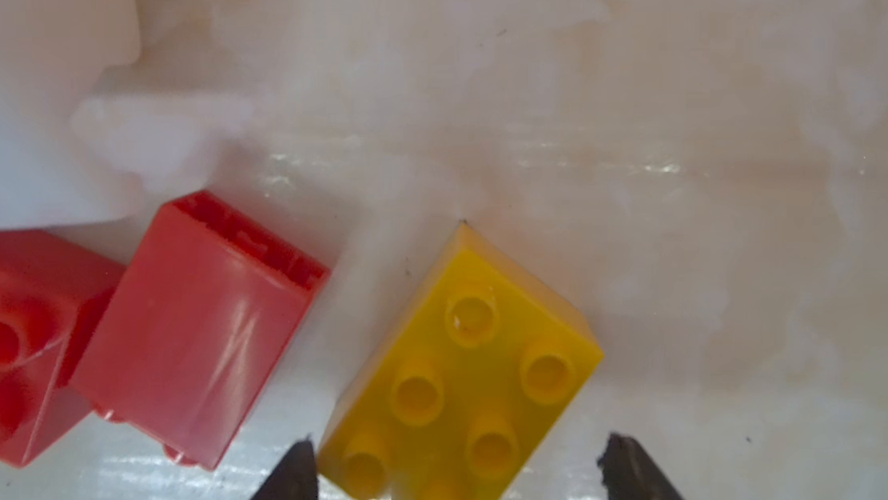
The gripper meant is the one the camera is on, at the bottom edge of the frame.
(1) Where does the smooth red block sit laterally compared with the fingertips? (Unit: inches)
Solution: left 1.9 inches
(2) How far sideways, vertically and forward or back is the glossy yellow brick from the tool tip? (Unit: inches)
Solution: right 0.0 inches; up 0.5 inches; forward 0.3 inches
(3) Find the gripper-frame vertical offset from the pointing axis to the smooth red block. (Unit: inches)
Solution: up 0.8 inches
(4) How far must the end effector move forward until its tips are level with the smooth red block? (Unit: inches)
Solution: 0.5 inches
